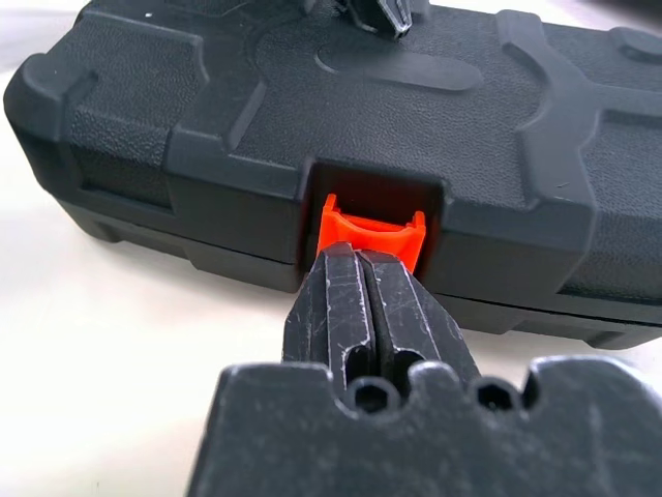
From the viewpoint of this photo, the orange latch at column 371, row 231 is 10.6 cm away.
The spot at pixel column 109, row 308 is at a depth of 14.4 cm.
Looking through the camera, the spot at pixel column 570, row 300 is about 12.0 cm away.
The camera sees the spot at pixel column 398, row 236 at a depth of 10.7 cm.
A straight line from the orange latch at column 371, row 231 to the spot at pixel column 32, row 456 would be 11.5 cm long.
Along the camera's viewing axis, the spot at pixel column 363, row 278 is 8.3 cm out.
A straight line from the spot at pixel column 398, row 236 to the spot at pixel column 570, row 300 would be 5.8 cm long.
